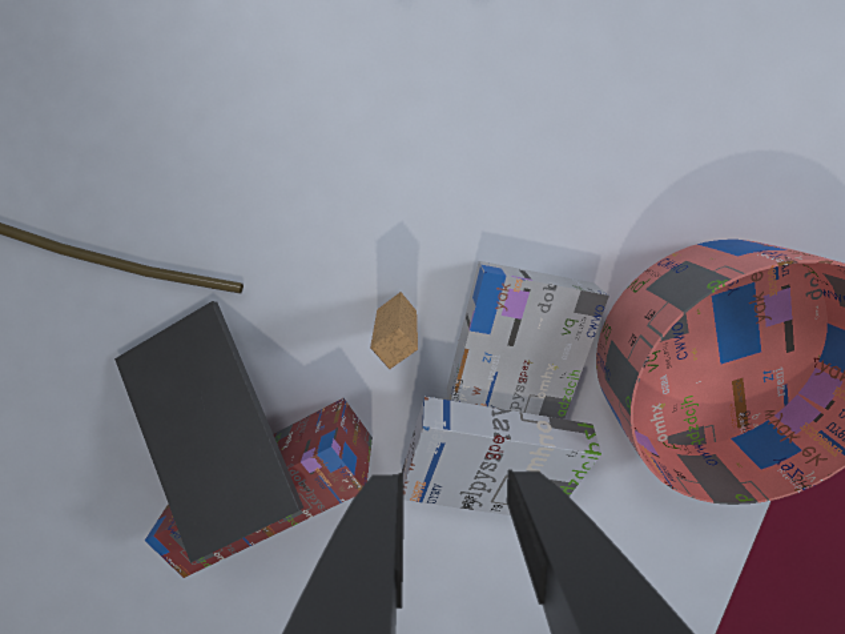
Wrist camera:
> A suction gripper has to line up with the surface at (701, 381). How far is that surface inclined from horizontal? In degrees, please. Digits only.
0
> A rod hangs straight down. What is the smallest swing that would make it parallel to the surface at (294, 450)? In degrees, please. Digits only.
0
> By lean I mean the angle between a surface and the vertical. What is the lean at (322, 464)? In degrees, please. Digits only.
90
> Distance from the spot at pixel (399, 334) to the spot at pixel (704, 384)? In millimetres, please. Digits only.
204
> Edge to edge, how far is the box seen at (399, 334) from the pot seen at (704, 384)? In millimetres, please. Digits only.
112
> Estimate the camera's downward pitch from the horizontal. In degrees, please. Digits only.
69
